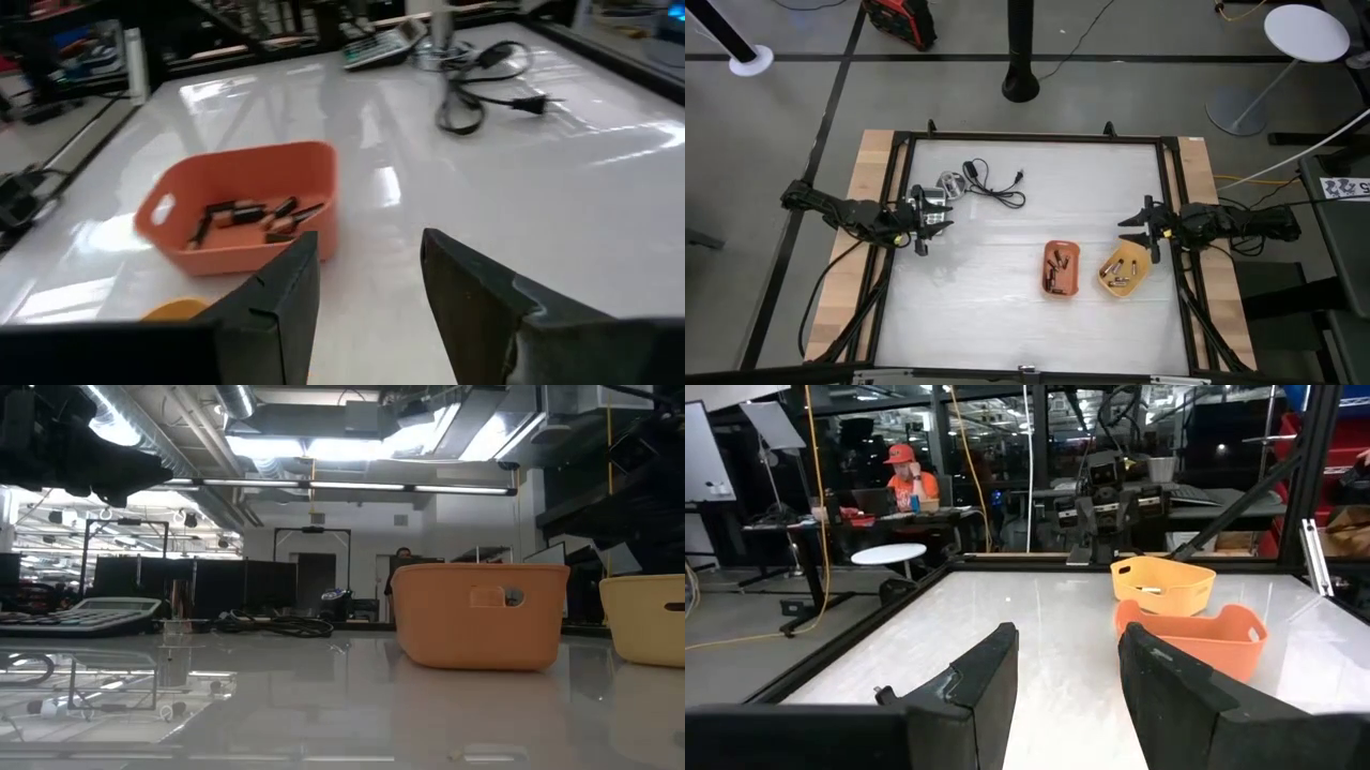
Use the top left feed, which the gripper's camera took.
What's the range from the camera to point <253, 177>?
A: 12 cm B: 20 cm C: 53 cm D: 32 cm
Answer: D: 32 cm
Which sits further from the lens, the orange tray at <183, 198> or point <323, 362>?
A: point <323, 362> B: the orange tray at <183, 198>
Answer: B: the orange tray at <183, 198>
In the actual world, the orange tray at <183, 198> is how far from point <253, 177>?
A: 6 cm B: 3 cm
Answer: A: 6 cm
What's the z-distance of point <462, 237> from the camera?
A: 42 cm B: 27 cm
Answer: B: 27 cm
Judging by depth only, is point <655, 231> nearer to the viewer than point <32, 281>?
A: No B: Yes
Answer: B: Yes
What's the distance between point <462, 237> and point <492, 200>?
A: 5 cm B: 8 cm
Answer: A: 5 cm
Straight-line distance, point <663, 298> to point <655, 231>?
A: 6 cm B: 11 cm
Answer: A: 6 cm
Point <663, 298> is it farther from camera than point <492, 200>?
A: Yes B: No
Answer: B: No
